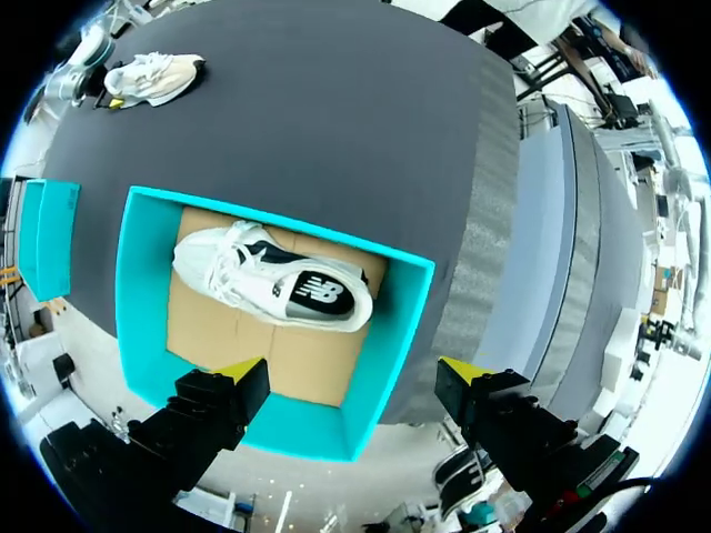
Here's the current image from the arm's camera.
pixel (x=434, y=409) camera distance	429 millimetres
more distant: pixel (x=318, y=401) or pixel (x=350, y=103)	Pixel (x=318, y=401)
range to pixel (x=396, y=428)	1312 millimetres
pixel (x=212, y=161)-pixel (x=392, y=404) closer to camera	Pixel (x=212, y=161)
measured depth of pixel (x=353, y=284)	264 millimetres
